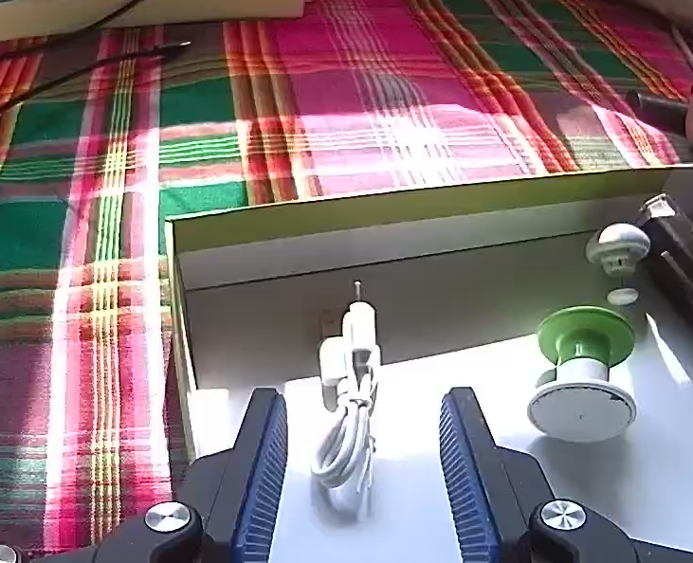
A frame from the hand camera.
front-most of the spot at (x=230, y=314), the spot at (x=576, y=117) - The spot at (x=230, y=314).
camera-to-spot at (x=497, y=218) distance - 21 centimetres.
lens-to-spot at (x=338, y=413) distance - 17 centimetres.
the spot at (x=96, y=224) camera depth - 22 centimetres.
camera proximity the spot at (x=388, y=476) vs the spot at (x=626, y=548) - The spot at (x=626, y=548).
